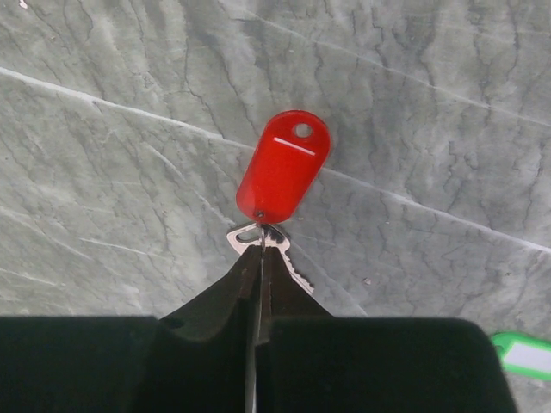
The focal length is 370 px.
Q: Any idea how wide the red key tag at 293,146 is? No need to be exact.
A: Just about 2 cm.
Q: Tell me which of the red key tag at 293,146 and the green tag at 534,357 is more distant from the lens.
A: The green tag sits farther back.
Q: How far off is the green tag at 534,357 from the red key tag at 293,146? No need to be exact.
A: 17 cm
